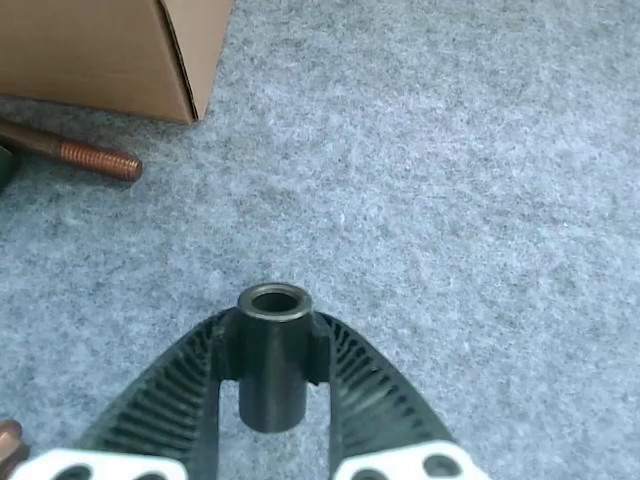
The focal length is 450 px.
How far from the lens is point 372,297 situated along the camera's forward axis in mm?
154

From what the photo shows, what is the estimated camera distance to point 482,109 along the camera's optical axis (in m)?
0.182

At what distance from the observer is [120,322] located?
0.145 metres

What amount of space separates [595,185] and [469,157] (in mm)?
49

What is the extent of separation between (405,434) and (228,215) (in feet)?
0.325

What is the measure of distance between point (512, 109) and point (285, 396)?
143 millimetres

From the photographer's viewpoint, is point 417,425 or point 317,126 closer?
point 417,425

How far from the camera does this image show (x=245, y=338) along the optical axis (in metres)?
0.110

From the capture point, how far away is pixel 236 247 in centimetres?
15.6

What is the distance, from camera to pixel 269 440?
0.455ft

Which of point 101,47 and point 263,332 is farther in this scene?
point 101,47

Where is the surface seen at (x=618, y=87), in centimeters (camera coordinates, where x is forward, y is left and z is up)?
(19.0, -12.8, 6.0)

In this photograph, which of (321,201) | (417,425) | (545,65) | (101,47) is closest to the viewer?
(417,425)

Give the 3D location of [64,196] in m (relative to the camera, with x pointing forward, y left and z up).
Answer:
(0.157, 0.085, 0.012)

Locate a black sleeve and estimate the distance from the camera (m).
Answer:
(272, 352), 0.108 m

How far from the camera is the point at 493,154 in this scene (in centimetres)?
17.6

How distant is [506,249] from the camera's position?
16.4cm

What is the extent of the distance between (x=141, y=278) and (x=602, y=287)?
159mm
